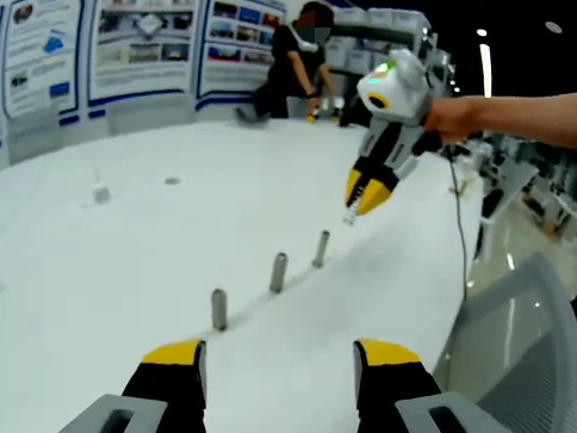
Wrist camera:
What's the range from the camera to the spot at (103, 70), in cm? 131.6 cm
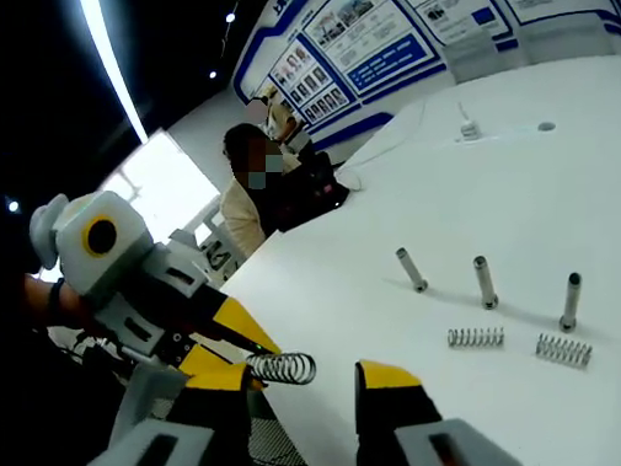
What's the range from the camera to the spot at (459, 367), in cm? 16.7 cm
